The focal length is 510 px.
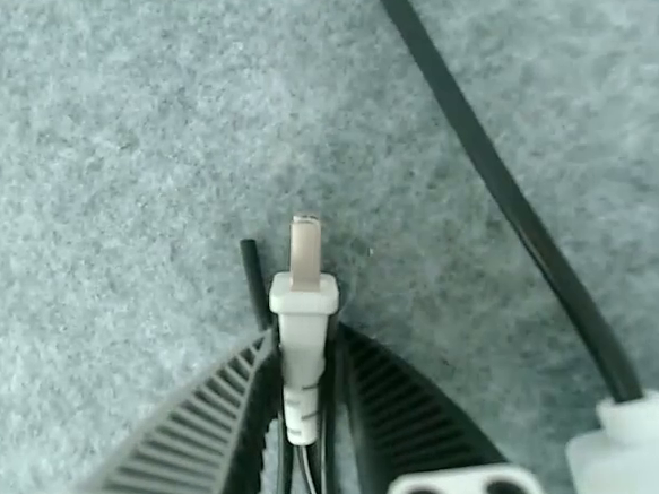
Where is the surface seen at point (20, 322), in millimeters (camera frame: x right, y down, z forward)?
(-98, 24, 164)

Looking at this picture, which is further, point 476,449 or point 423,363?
point 423,363

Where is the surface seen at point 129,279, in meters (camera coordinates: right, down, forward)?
(-0.058, 0.010, 0.150)

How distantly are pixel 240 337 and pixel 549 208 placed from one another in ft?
0.275

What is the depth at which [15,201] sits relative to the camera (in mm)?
165

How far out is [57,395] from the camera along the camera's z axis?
15.9 cm

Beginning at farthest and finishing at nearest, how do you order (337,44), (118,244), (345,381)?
(118,244)
(337,44)
(345,381)

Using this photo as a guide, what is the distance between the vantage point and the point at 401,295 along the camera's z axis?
0.123m

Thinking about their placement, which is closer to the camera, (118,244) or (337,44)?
(337,44)

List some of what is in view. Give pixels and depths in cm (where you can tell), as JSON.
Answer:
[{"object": "black cable", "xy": [509, 206]}, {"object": "white outlet socket", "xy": [638, 465], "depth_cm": 9.0}, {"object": "white two-prong plug", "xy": [301, 323], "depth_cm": 11.2}]

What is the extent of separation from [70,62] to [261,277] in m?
0.090

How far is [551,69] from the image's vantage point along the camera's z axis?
112 millimetres

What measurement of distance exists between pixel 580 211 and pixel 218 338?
96 millimetres

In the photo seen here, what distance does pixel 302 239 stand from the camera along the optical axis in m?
0.106

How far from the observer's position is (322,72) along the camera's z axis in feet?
0.426

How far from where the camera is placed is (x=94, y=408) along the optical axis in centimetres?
15.4

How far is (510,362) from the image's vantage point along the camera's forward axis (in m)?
0.114

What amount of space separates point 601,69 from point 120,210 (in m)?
0.129
